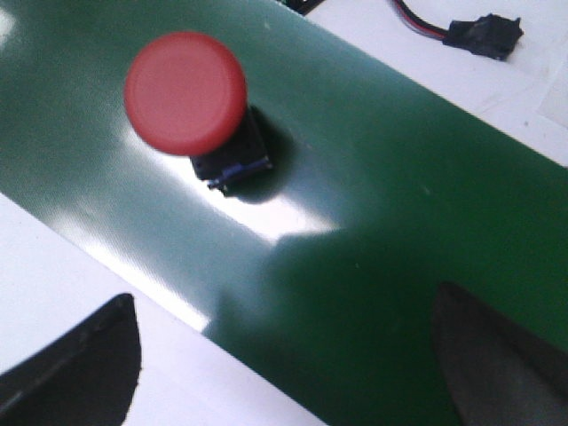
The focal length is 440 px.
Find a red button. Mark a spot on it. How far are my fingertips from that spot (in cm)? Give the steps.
Where the fingertips would meet: pixel (292, 322), depth ≈ 11.7 cm
Red button: pixel (186, 84), depth ≈ 13.3 cm
Forward = object depth − fingertip depth = 13.3 − 11.7 = 1.6 cm
Right of the fingertips ≈ -3.2 cm
Down from the fingertips ≈ -6.8 cm
Total distance = √(forward² + right² + down²) = √(1.6² + (-3.2)² + (-6.8)²) = 7.7 cm
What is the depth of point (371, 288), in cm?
19.2
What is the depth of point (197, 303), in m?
0.20
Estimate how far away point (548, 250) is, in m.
0.19
